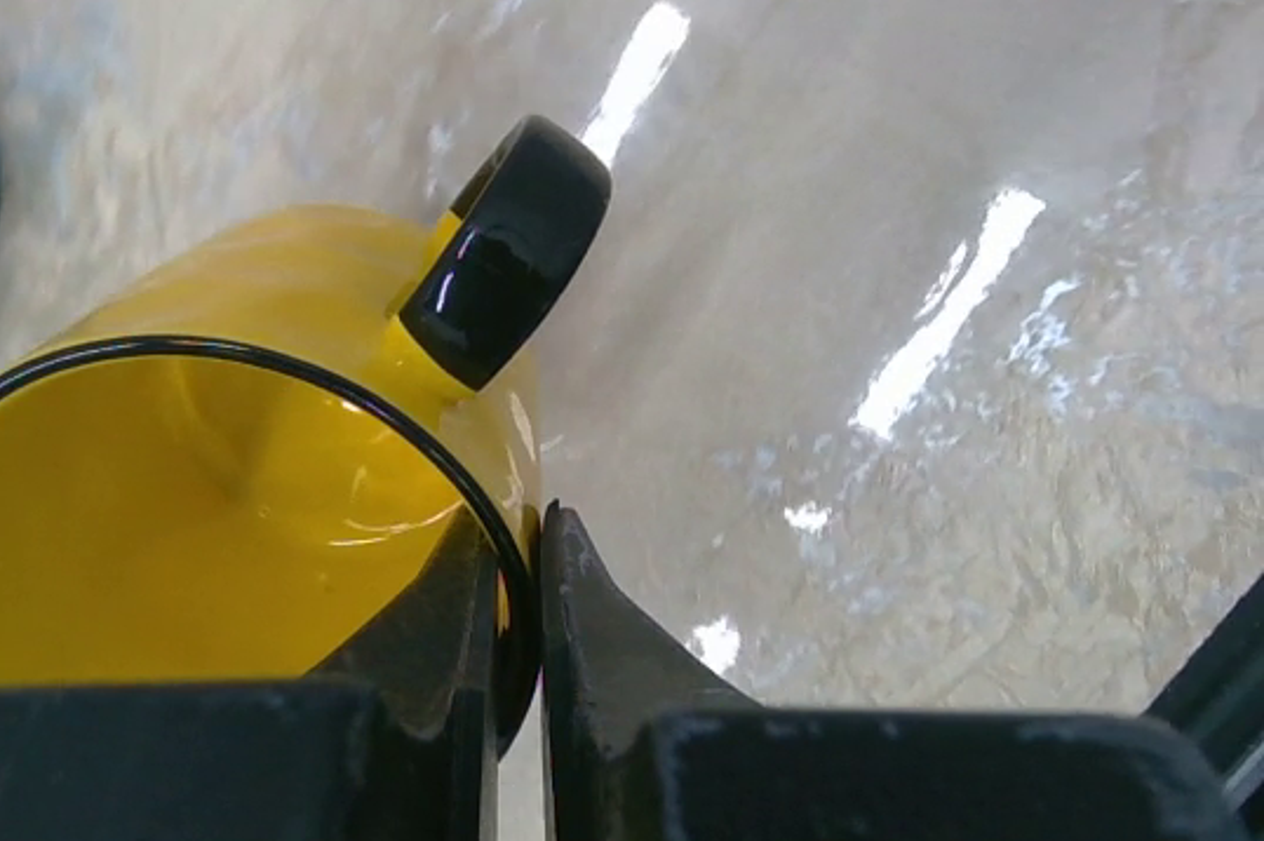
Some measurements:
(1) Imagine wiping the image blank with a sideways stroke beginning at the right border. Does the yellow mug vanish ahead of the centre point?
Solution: no
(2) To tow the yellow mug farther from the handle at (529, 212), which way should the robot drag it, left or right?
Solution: left
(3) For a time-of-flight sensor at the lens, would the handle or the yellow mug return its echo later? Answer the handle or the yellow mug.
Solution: the yellow mug
